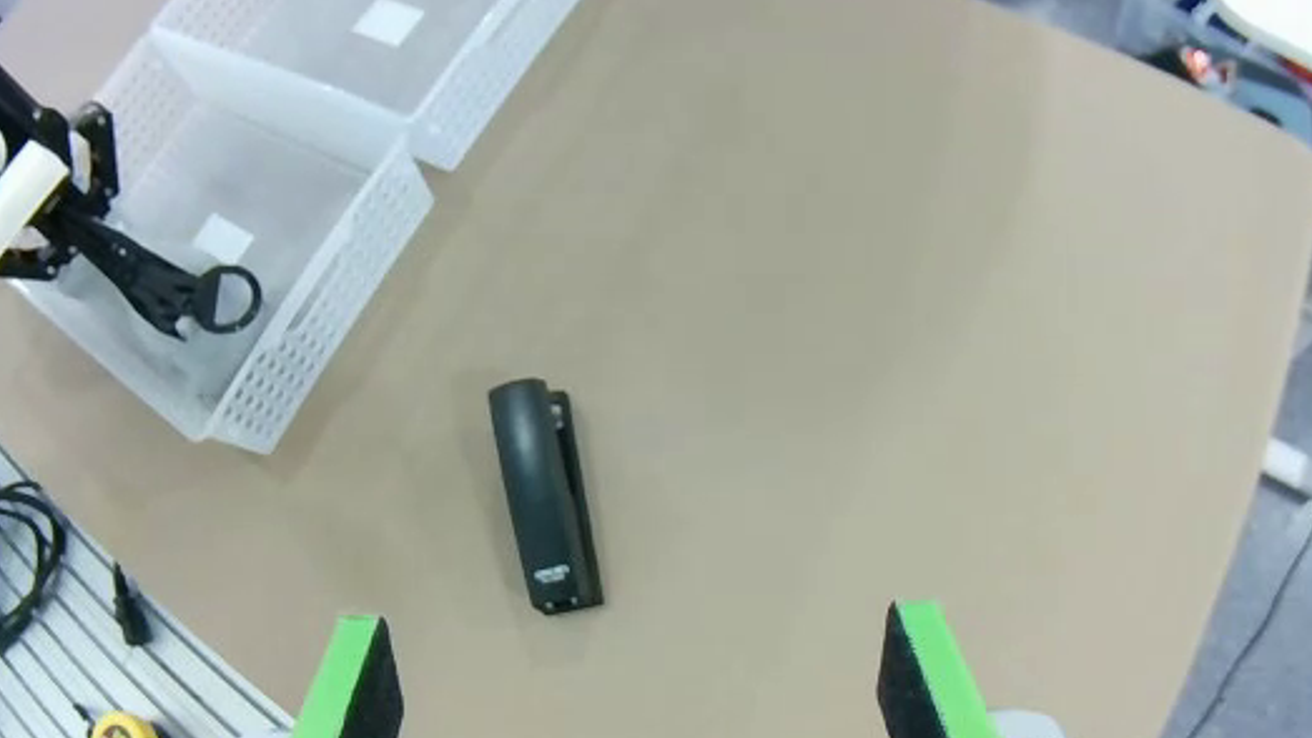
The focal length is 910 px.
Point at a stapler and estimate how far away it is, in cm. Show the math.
Position in the image: (545, 495)
Edges: (525, 381), (565, 611)
Size in pixels = sqrt((565 - 525)^2 + (611 - 381)^2) = 233 px
Real size: about 11.5 cm
Depth = focal length * real size / size in pixels = 910 * 11.5 / 233 = 44.9 cm
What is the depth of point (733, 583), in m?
0.45
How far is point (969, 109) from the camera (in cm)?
51.4
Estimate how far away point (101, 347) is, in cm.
50.5
